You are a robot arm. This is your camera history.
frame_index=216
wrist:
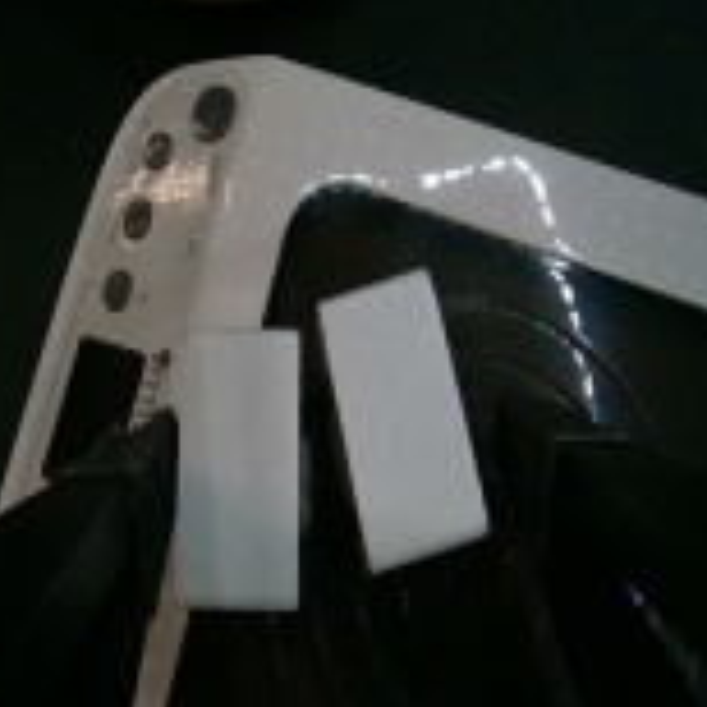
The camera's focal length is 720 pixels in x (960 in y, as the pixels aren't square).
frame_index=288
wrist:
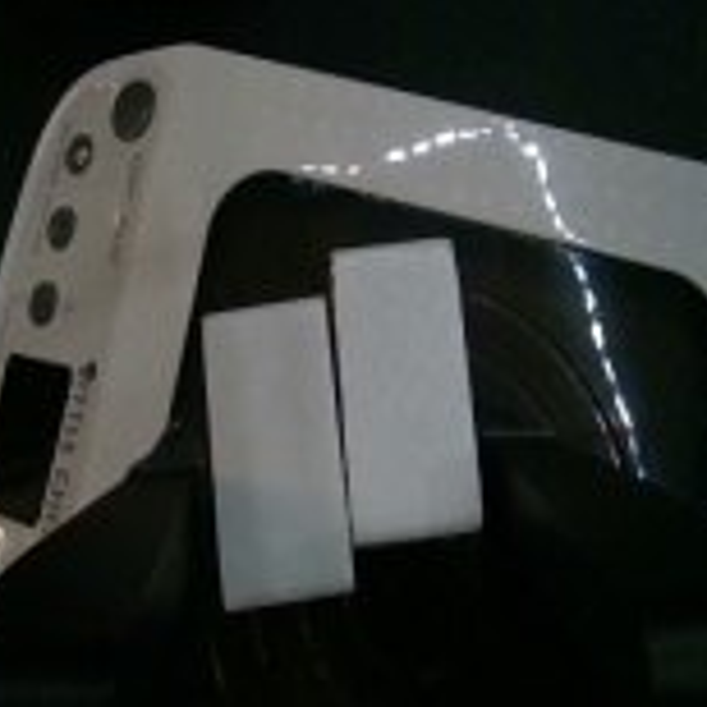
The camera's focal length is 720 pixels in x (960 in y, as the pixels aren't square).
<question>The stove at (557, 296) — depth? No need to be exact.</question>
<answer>I'd estimate 0.16 metres.</answer>
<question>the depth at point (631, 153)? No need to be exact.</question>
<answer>About 0.17 metres.</answer>
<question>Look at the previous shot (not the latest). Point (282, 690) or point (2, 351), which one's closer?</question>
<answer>Closer: point (282, 690)</answer>
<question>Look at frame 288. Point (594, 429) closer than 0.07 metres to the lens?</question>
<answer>no</answer>
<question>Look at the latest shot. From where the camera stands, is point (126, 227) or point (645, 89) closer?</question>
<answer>The nearer one is point (126, 227).</answer>
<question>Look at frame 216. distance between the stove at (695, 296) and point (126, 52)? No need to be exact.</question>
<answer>About 0.16 metres.</answer>
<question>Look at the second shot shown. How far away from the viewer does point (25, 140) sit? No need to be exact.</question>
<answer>It's roughly 0.20 metres from the lens.</answer>
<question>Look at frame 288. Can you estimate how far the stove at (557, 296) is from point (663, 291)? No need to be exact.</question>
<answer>The distance is about 0.02 metres.</answer>
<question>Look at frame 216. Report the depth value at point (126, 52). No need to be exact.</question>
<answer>Estimated at 0.21 metres.</answer>
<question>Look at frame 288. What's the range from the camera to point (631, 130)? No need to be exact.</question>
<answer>0.19 metres or so.</answer>
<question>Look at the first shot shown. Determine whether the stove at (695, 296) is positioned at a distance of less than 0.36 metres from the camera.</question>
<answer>yes</answer>
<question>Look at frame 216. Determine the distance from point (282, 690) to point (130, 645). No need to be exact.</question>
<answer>The distance is about 0.05 metres.</answer>
